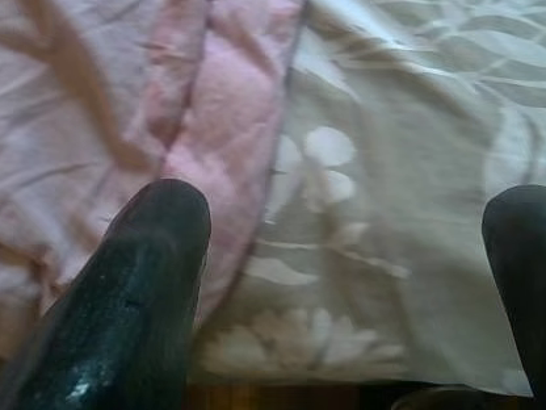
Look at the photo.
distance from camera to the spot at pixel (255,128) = 24.2 cm.
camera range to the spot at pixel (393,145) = 24.6 cm.
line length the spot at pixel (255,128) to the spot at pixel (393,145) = 6.6 cm.
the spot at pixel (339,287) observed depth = 25.6 cm.
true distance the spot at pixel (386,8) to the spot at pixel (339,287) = 13.8 cm.
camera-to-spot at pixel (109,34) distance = 22.3 cm.
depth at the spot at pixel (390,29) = 24.9 cm.
